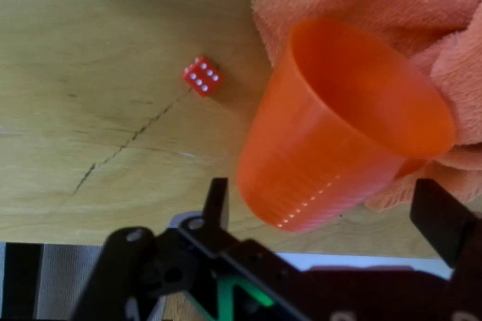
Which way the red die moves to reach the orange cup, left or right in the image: right.
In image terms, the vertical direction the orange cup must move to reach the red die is up.
